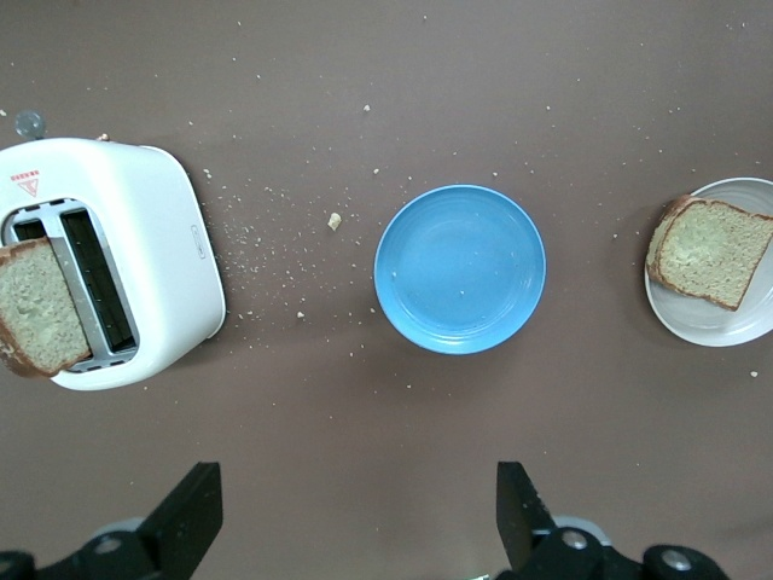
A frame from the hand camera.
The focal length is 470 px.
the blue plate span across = 19.7 centimeters
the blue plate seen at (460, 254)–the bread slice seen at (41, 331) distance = 41.3 centimeters
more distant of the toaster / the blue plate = the blue plate
